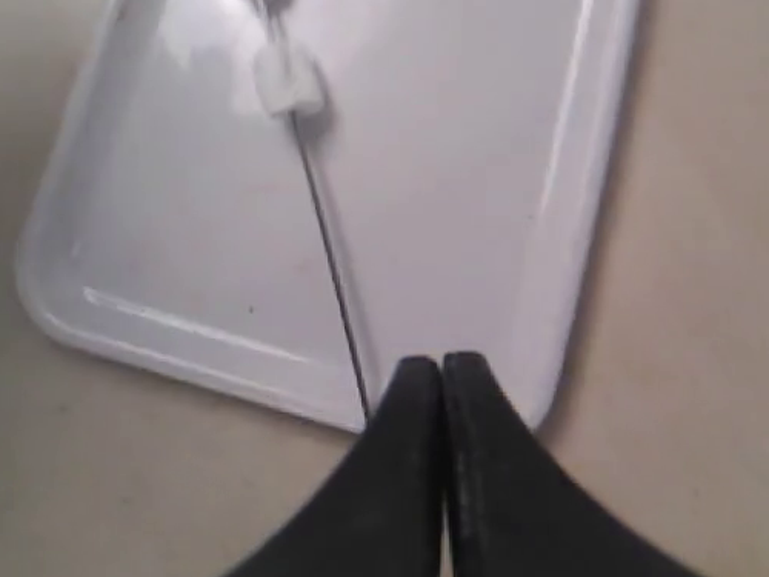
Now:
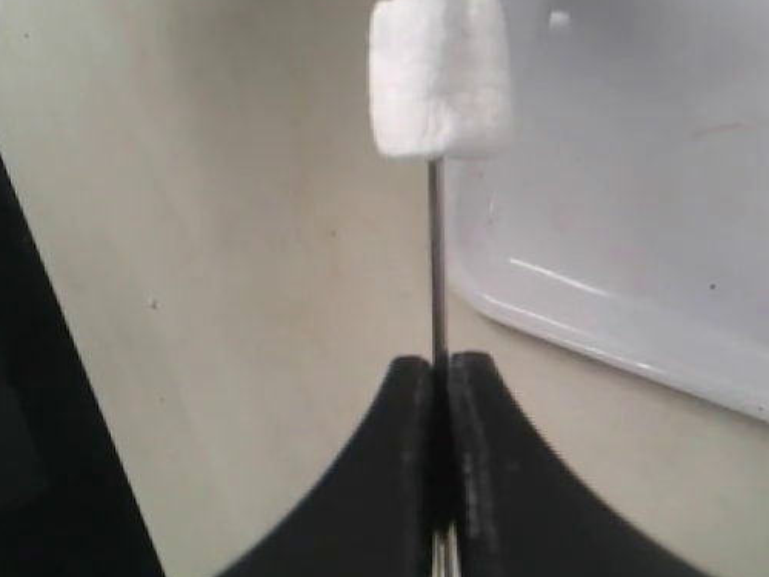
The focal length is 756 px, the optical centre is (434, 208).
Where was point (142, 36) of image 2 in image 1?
out of view
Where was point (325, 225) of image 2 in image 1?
out of view
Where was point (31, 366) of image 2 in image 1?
out of view
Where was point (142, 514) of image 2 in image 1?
out of view
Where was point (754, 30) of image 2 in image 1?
[285, 143]
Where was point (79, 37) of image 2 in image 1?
out of view
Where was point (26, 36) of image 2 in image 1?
out of view
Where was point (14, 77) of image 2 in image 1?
out of view
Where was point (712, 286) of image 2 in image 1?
[253, 334]
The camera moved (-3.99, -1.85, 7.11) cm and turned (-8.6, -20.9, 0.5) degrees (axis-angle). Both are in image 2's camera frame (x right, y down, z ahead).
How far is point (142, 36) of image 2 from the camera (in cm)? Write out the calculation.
Match in image 1: out of view, so can't triangulate
Depth by eye ~ 31.4 cm
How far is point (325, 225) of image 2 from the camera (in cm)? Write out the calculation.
Match in image 1: out of view, so can't triangulate
Depth by eye ~ 27.2 cm
